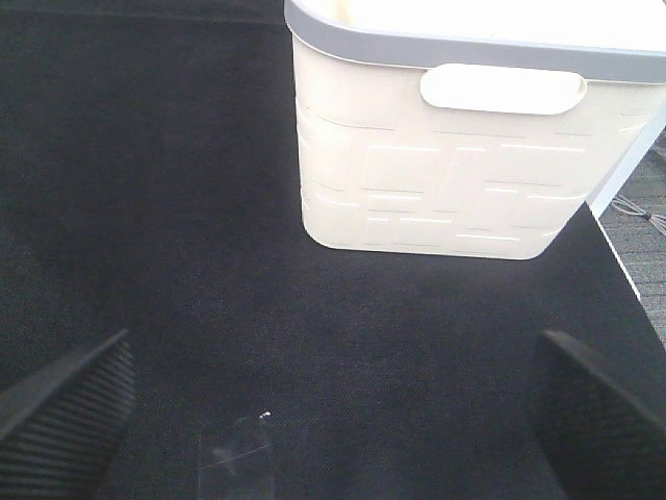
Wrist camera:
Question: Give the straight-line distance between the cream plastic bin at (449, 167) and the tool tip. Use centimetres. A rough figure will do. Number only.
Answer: 25

